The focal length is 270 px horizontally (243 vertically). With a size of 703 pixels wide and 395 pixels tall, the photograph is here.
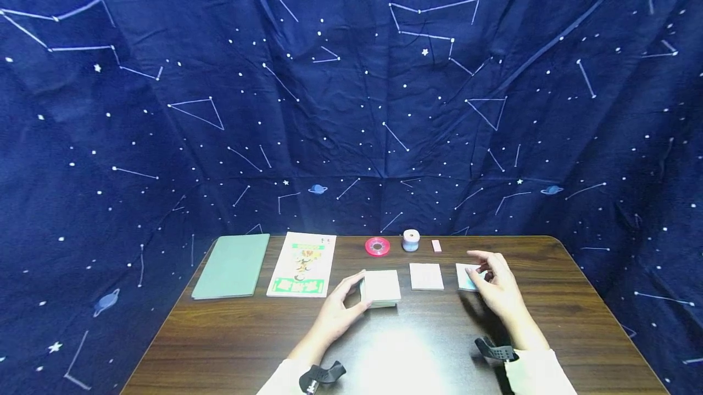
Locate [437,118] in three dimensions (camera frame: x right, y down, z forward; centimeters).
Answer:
(16.6, -19.6, 59.5)

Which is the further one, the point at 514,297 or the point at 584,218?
the point at 584,218

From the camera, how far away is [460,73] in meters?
0.538

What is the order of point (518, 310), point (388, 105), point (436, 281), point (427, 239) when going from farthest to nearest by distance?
point (427, 239), point (436, 281), point (388, 105), point (518, 310)

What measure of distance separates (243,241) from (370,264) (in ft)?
1.218

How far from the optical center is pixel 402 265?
72.3cm

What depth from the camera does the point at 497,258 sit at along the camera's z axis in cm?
56.2

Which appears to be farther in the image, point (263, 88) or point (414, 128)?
point (414, 128)

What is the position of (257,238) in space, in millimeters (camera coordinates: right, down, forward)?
(-306, 131, 776)

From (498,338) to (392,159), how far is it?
0.500m

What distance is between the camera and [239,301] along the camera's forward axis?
644mm

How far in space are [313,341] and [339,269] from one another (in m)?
0.224

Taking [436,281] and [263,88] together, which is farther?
[436,281]

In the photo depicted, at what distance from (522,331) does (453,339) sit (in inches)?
5.65

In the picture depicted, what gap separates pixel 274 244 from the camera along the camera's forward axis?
0.779 metres

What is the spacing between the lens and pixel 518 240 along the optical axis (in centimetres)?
77.7

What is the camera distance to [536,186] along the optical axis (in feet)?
2.328

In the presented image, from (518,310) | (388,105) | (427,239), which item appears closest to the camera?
(518,310)

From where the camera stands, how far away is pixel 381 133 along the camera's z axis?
62.3 cm

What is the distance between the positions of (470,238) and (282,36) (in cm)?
71.3

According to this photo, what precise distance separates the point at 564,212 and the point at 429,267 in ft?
1.385

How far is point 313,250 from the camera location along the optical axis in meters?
0.758

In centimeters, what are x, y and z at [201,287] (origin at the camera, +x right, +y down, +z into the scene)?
(-39.7, 24.4, 65.9)
